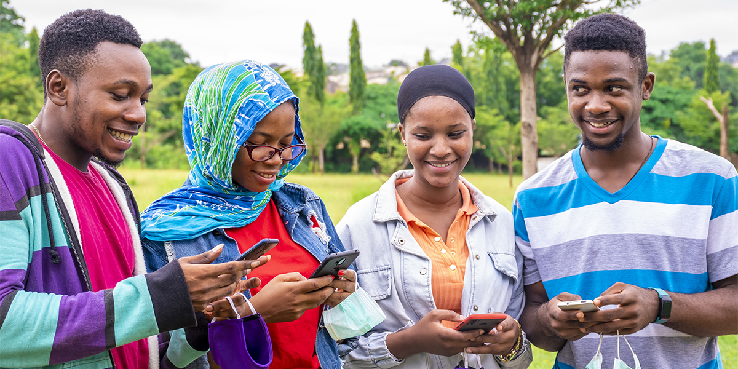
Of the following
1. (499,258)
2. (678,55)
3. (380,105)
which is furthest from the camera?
(678,55)

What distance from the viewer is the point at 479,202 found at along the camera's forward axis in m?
3.03

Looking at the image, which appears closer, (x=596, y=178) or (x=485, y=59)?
(x=596, y=178)

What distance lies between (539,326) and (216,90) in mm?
1892

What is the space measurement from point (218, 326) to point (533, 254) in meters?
1.65

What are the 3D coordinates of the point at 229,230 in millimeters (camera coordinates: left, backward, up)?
(619, -2404, -205)

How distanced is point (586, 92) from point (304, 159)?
118 feet

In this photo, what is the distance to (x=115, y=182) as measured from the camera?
88.0 inches

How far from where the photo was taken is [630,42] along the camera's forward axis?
8.32ft

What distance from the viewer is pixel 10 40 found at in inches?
1619

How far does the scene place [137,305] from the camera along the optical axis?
163 cm

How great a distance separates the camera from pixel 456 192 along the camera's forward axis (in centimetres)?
306

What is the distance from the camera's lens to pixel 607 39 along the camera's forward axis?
252cm

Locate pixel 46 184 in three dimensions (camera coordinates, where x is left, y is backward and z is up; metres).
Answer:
(1.01, -1.71, 0.00)

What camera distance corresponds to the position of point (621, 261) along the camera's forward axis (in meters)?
2.53

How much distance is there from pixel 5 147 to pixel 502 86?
134 ft

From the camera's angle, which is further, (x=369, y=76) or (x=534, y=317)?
(x=369, y=76)

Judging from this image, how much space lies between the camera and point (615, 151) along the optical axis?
266 centimetres

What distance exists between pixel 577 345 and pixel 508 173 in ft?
137

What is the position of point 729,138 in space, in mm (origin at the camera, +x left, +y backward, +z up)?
(-20614, -31062, 2654)

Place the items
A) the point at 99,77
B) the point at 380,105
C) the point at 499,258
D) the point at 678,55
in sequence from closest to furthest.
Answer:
the point at 99,77 → the point at 499,258 → the point at 380,105 → the point at 678,55

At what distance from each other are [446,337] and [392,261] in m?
0.52

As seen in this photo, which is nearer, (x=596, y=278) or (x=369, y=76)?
(x=596, y=278)
